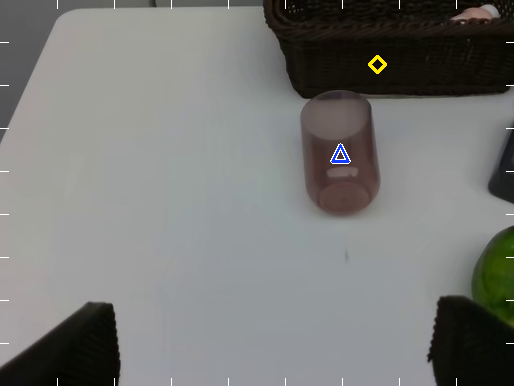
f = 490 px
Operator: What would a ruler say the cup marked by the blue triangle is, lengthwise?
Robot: Approx. 11.1 cm
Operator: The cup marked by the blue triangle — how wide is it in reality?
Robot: Approx. 6.1 cm
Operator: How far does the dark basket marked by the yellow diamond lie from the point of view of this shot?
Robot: Approx. 46.3 cm
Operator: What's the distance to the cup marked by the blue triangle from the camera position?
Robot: Approx. 39.6 cm
